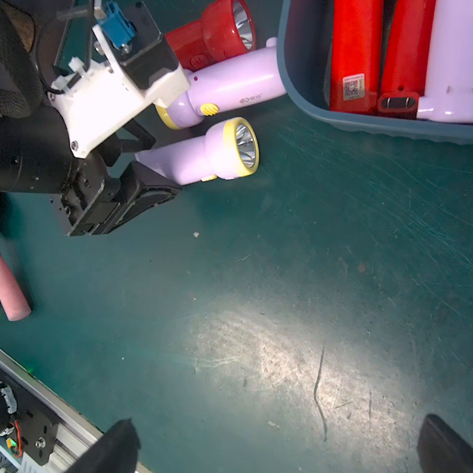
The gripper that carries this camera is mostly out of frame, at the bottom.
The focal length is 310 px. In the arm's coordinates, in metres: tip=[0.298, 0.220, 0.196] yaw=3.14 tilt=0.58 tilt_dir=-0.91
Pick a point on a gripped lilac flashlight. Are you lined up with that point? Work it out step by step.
Gripped lilac flashlight: pixel (203, 156)
Spot straight below the gripper: (350, 329)
Error right in the image: about -0.120 m
Error up in the image: about 0.138 m
Image right, in the arm's axes = (cos(yaw), sin(yaw)) = (cos(3.14), sin(3.14)) = (-1.000, 0.002)
Image up, in the arm's axes = (-sin(yaw), cos(yaw)) = (-0.002, -1.000)
Move = error right * image right + error up * image up = -0.120 * (-1.000, 0.002) + 0.138 * (-0.002, -1.000) = (0.120, -0.138) m
Goal = tip + move = (0.298, 0.220) + (0.120, -0.138) = (0.418, 0.082) m
Length of the move = sqrt(0.120^2 + (-0.138)^2) = 0.183 m
Lined up (within 0.02 m)? 0.183 >= 0.02, so no
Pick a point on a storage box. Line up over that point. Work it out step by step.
Storage box: pixel (450, 129)
Spot straight below the gripper: (350, 329)
Error right in the image: about 0.064 m
Error up in the image: about 0.123 m
Image right, in the arm's axes = (cos(yaw), sin(yaw)) = (cos(3.14), sin(3.14)) = (-1.000, 0.002)
Image up, in the arm's axes = (-sin(yaw), cos(yaw)) = (-0.002, -1.000)
Move = error right * image right + error up * image up = 0.064 * (-1.000, 0.002) + 0.123 * (-0.002, -1.000) = (-0.064, -0.123) m
Goal = tip + move = (0.298, 0.220) + (-0.064, -0.123) = (0.234, 0.097) m
Length of the move = sqrt((-0.064)^2 + (-0.123)^2) = 0.139 m
Lined up already (within 0.02 m)? 0.139 >= 0.02, so no
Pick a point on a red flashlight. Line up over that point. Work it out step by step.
Red flashlight: pixel (212, 33)
Spot straight below the gripper: (350, 329)
Error right in the image: about -0.108 m
Error up in the image: about 0.231 m
Image right, in the arm's axes = (cos(yaw), sin(yaw)) = (cos(3.14), sin(3.14)) = (-1.000, 0.002)
Image up, in the arm's axes = (-sin(yaw), cos(yaw)) = (-0.002, -1.000)
Move = error right * image right + error up * image up = -0.108 * (-1.000, 0.002) + 0.231 * (-0.002, -1.000) = (0.108, -0.231) m
Goal = tip + move = (0.298, 0.220) + (0.108, -0.231) = (0.406, -0.011) m
Length of the move = sqrt(0.108^2 + (-0.231)^2) = 0.255 m
Lined up already (within 0.02 m)? 0.255 >= 0.02, so no
